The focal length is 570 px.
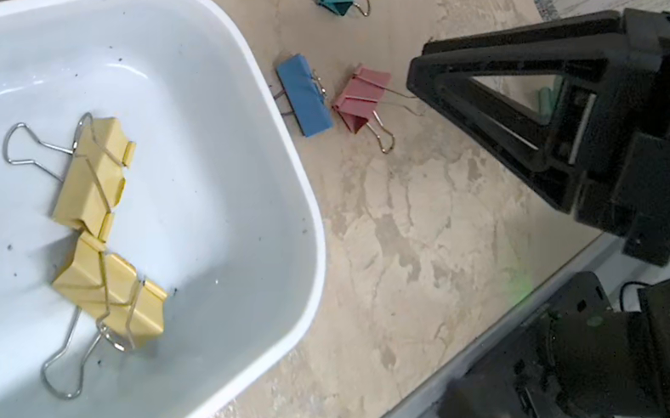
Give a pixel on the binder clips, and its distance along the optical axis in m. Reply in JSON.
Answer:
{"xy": [92, 175], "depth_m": 0.252}

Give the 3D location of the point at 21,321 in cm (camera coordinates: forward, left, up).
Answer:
(23.2, 13.3, -4.7)

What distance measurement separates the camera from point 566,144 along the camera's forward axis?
0.888ft

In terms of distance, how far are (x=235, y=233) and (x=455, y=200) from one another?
0.235m

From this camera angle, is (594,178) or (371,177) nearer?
(594,178)

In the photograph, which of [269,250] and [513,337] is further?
[513,337]

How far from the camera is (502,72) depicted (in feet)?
0.904

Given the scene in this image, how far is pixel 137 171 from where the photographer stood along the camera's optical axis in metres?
0.282

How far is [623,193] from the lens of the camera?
0.252 metres

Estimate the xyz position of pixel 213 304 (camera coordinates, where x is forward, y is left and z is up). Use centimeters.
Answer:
(29.7, 6.3, -4.5)

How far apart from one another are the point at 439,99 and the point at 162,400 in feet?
0.576

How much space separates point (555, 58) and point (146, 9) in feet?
0.583

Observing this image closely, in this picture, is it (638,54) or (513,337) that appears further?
(513,337)

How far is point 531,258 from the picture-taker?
0.548 m

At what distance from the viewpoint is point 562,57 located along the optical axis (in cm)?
26.0

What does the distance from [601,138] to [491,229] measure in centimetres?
26.5

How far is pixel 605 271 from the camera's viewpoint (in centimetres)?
62.3

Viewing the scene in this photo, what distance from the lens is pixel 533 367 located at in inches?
19.47
